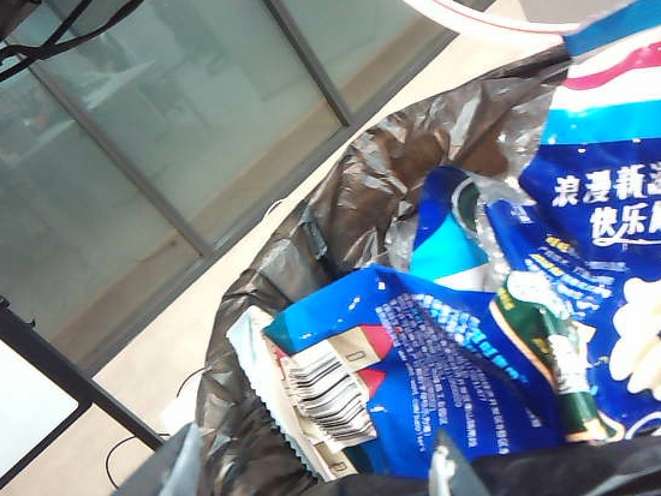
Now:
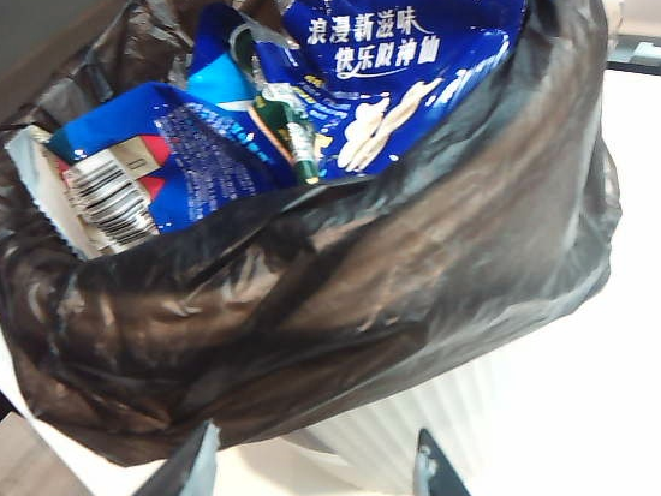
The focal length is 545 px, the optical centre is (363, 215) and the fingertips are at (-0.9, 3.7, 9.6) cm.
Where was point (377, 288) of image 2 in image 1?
out of view
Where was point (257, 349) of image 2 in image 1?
out of view
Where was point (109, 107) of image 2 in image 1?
[329, 292]
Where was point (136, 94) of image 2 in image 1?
[356, 277]
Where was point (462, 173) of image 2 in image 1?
out of view
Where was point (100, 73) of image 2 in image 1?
[315, 229]
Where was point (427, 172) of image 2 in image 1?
out of view
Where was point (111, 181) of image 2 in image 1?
[329, 374]
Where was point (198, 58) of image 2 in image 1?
[421, 228]
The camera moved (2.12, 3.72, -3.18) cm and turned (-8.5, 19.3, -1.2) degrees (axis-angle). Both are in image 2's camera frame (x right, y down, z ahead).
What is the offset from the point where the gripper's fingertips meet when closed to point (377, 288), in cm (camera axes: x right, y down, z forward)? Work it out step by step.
Match in image 1: out of view, so can't triangulate
Depth ~ 13.2 cm
Right of the camera = (x - centre x) * depth / focal length = (377 - 363) * 13.2 / 545 = 0.3 cm
Down from the camera = (y - centre y) * depth / focal length = (288 - 215) * 13.2 / 545 = 1.8 cm
Offset = (right, down, depth) - fingertips = (0.3, 1.8, 13.2) - (-0.9, 3.7, 9.6) = (1.2, -1.9, 3.6) cm
Between the fingers? no
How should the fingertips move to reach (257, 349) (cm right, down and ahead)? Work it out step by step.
Match in image 1: out of view, so can't triangulate
Depth ~ 13.6 cm
Right of the camera = (x - centre x) * depth / focal length = (257 - 363) * 13.6 / 545 = -2.6 cm
Down from the camera = (y - centre y) * depth / focal length = (349 - 215) * 13.6 / 545 = 3.3 cm
Offset = (right, down, depth) - fingertips = (-2.6, 3.3, 13.6) - (-0.9, 3.7, 9.6) = (-1.7, -0.4, 4.0) cm
Between the fingers? no
